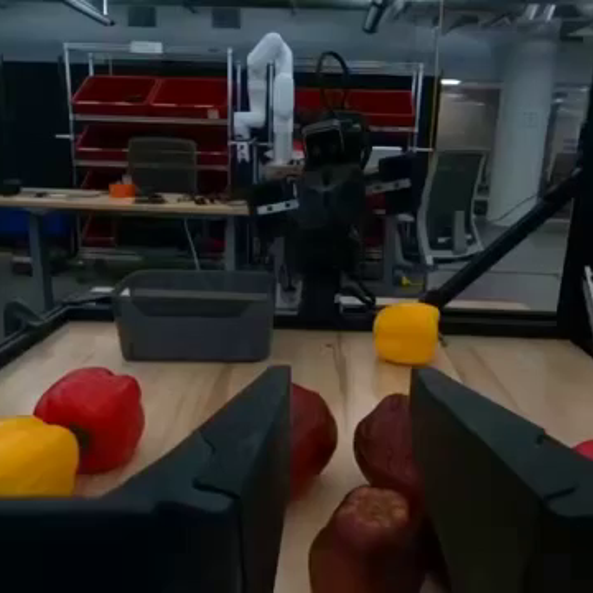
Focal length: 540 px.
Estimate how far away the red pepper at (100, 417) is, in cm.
44.0
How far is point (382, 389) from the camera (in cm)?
58.3
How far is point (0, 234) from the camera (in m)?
4.139
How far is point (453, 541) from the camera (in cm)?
8.4
